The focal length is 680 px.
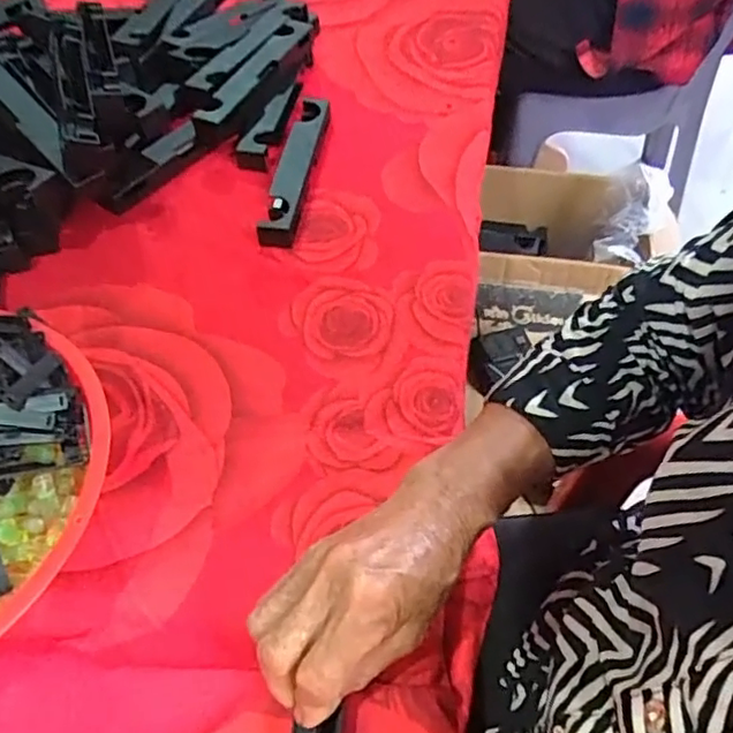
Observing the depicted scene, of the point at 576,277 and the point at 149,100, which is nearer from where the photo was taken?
the point at 149,100

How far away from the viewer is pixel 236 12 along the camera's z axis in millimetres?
797

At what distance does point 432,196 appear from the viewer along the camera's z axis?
0.650 meters

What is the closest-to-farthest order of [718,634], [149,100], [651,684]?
[718,634]
[651,684]
[149,100]

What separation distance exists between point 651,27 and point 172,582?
0.919 meters

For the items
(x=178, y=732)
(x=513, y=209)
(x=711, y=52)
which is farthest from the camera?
(x=513, y=209)

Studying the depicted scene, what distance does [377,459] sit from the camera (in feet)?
1.511

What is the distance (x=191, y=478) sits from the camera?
44.7 cm

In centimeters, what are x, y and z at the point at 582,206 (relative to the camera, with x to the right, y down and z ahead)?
(36.4, -26.9, 114.0)

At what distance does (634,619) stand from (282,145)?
0.547 meters

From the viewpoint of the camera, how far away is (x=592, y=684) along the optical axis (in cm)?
31.6

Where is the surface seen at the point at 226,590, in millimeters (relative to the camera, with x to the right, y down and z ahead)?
(-84, 134, 405)

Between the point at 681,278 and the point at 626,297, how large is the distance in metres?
0.042

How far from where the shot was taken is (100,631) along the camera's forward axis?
1.293 ft

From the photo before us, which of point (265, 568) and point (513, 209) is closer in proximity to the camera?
point (265, 568)

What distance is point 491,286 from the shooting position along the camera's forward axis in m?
0.986

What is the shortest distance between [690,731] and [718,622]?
0.124 feet

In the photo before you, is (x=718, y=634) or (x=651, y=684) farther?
(x=651, y=684)

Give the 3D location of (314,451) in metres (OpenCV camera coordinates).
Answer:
(-0.036, 0.058, 0.462)

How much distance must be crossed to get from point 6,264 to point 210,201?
0.613ft

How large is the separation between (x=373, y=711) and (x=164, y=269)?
0.397 m

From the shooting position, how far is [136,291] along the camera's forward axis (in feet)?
1.869

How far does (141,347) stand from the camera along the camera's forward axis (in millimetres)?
537
